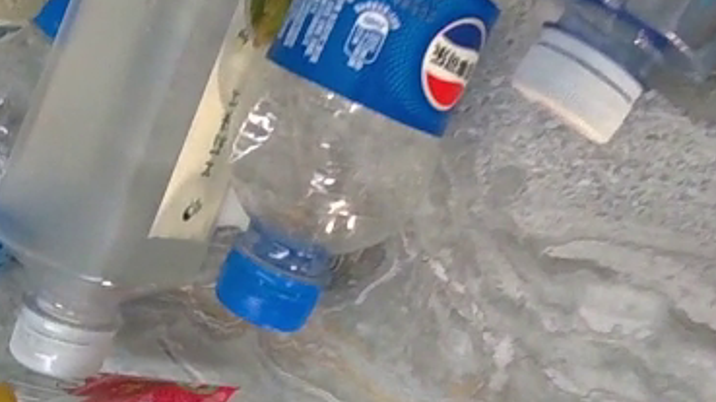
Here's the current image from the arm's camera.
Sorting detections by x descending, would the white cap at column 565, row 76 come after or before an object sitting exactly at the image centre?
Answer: before
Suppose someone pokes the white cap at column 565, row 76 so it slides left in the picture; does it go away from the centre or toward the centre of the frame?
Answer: toward the centre
